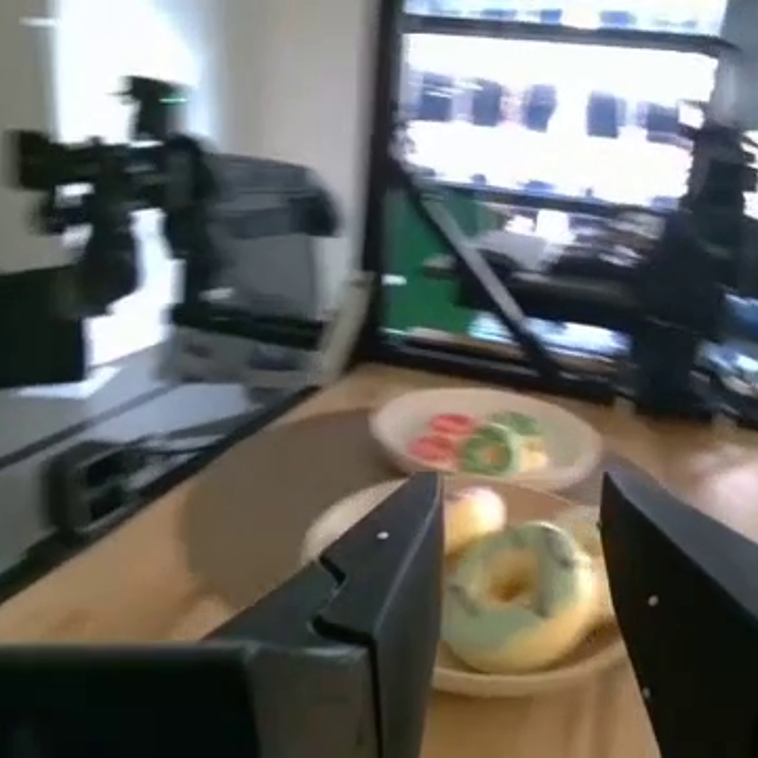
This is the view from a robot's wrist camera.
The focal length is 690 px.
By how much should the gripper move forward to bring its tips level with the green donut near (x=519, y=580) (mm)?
roughly 204 mm
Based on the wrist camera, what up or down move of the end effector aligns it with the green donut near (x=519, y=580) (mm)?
168 mm down
